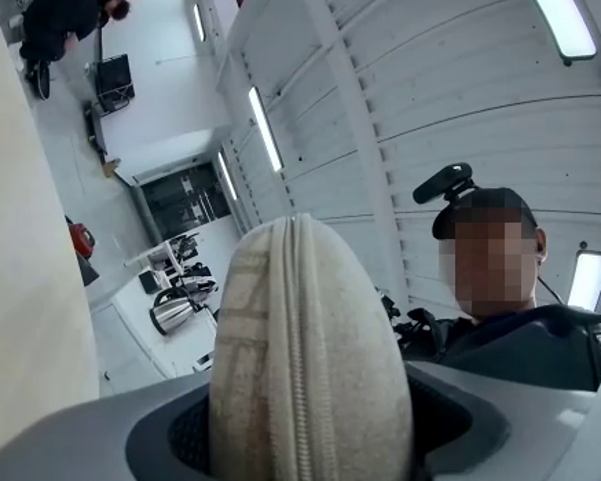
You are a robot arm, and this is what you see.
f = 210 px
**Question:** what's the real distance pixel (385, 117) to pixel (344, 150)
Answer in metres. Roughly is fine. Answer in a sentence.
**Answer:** Taking depth into account, pixel (385, 117) and pixel (344, 150) are 0.7 m apart.

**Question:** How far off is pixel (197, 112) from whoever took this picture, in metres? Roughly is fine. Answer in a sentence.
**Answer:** From the lens, pixel (197, 112) is about 4.0 m away.

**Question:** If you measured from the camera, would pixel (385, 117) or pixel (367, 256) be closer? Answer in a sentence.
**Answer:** Of pixel (385, 117) and pixel (367, 256), the camera is closer to pixel (385, 117).

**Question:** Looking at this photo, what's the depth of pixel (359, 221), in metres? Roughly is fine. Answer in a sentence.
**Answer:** The z-distance from the camera to pixel (359, 221) is 2.6 m.

